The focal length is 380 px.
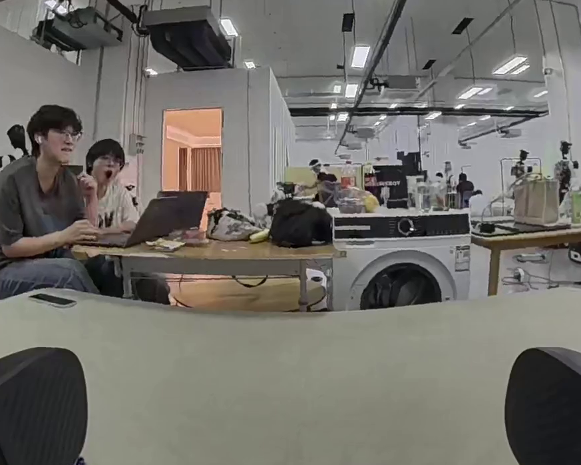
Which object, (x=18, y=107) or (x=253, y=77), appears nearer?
(x=18, y=107)

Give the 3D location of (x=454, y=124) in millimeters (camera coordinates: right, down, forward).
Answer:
(3813, -2390, 7959)

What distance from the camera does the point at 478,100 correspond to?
792.7 centimetres

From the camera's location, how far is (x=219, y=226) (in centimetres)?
159.4

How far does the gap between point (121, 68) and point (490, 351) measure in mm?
6563

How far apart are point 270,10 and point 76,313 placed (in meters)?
7.983

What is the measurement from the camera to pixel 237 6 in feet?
23.075

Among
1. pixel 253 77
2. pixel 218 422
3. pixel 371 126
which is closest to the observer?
pixel 218 422

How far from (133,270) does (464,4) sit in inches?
343.45

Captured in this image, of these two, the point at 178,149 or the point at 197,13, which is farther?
the point at 178,149

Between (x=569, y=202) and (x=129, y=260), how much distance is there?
2063 mm

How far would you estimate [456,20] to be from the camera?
7.573 metres

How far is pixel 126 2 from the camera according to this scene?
4013mm

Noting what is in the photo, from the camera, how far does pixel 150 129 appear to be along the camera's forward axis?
620.2cm

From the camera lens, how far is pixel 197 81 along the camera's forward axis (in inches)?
241.86

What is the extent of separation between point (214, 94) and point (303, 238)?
17.935 feet

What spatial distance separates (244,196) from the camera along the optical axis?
6.389 metres

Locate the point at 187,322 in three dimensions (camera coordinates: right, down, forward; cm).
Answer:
(-29.6, 26.8, 107.0)

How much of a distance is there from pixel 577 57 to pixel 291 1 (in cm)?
583.2

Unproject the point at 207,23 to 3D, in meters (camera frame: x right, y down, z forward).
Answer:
(-1.210, -2.940, 4.752)

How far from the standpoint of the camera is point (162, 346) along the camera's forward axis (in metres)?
0.874

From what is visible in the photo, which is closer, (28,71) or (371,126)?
(28,71)

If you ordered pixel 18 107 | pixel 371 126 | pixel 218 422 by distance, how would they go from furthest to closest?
1. pixel 371 126
2. pixel 18 107
3. pixel 218 422
